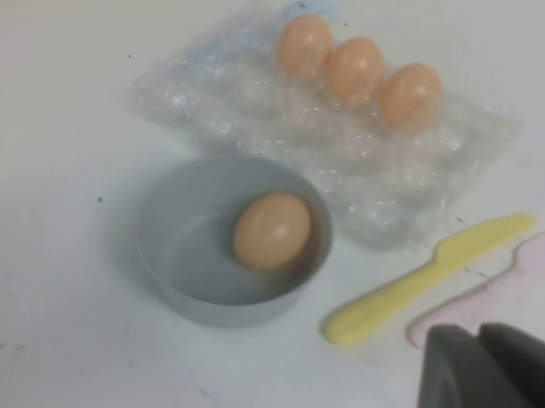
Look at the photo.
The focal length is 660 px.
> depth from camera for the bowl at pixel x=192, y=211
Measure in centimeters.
About 45.5 centimeters.
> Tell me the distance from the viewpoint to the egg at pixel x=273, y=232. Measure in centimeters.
It's about 40.4 centimeters away.
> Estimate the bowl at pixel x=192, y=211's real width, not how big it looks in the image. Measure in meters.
Just about 0.119 meters.
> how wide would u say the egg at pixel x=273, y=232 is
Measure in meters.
Just about 0.046 meters.
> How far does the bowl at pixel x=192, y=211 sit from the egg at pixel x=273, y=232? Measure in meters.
It comes to 0.074 meters.
